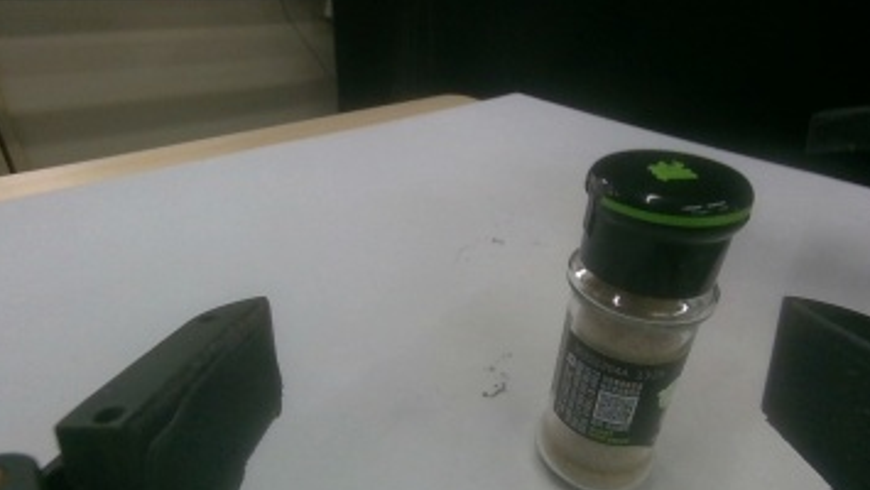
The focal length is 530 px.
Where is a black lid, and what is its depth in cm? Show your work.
Location: (670, 199)
Endpoints: (588, 205), (729, 240)
Apparent size = √((729 − 588)² + (240 − 205)²) = 145 px
True size ≈ 3.5 cm
Distance = focal length × true size / apparent size = 530 × 3.5 / 145 = 12.8 cm
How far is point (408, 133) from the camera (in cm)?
49.0
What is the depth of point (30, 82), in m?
1.167
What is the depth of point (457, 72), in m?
1.226
